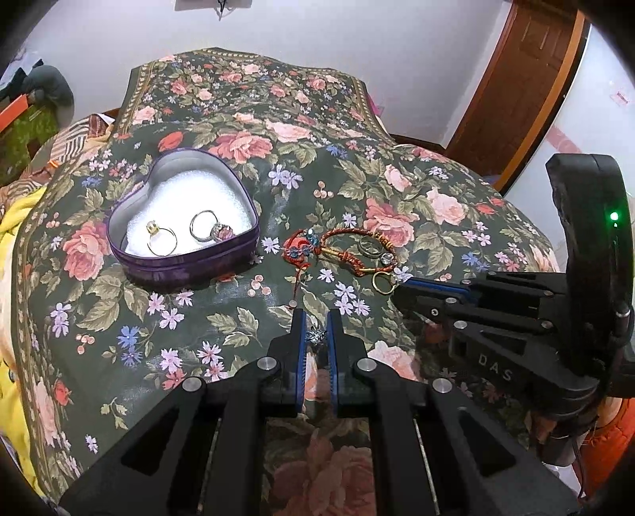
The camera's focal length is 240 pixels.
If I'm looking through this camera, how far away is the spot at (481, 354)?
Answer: The estimated depth of the spot at (481, 354) from the camera is 3.2 in.
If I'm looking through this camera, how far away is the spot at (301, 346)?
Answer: The estimated depth of the spot at (301, 346) from the camera is 3.5 in.
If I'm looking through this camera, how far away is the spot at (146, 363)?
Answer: The estimated depth of the spot at (146, 363) from the camera is 3.8 in.
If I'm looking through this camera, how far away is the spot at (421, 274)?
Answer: The estimated depth of the spot at (421, 274) from the camera is 7.4 in.
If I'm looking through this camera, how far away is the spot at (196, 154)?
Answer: The estimated depth of the spot at (196, 154) from the camera is 6.3 in.
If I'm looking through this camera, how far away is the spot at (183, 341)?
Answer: The estimated depth of the spot at (183, 341) from the camera is 4.5 in.
